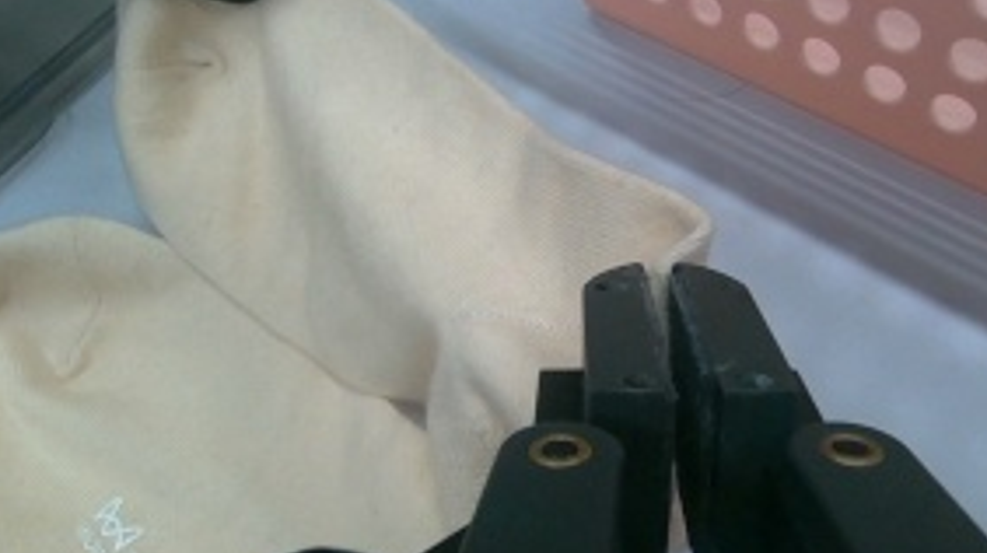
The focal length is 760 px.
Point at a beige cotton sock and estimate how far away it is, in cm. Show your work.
Position in the image: (355, 187)
Edges: (246, 310), (463, 67)
Size in the image = sqrt((463 - 246)^2 + (310 - 67)^2) = 326 px
Real size: about 7.6 cm
Depth = focal length * real size / size in the image = 760 * 7.6 / 326 = 17.7 cm
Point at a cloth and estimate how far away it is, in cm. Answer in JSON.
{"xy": [215, 397], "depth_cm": 17.3}
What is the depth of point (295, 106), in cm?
17.2
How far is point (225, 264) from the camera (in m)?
0.179
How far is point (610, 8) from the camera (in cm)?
20.1
